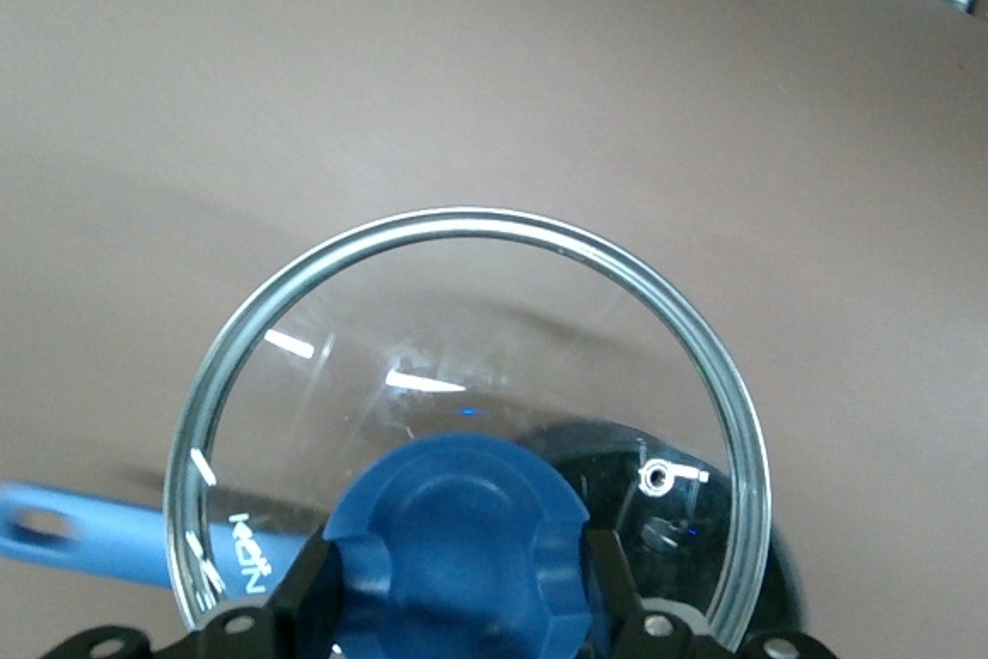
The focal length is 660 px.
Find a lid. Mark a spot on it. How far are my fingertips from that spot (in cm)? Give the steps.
Where the fingertips would meet: pixel (465, 559), depth ≈ 16.4 cm
Lid: pixel (511, 326), depth ≈ 36.4 cm
Ahead = object depth − fingertip depth = 36.4 − 16.4 = 20.0 cm
Right of the fingertips ≈ 1.3 cm
Down from the fingertips ≈ -5.3 cm
Distance = √(ahead² + right² + down²) = √(20.0² + 1.3² + (-5.3)²) = 20.7 cm
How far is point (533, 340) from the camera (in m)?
0.365
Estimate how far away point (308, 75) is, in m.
0.358
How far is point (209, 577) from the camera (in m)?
0.197
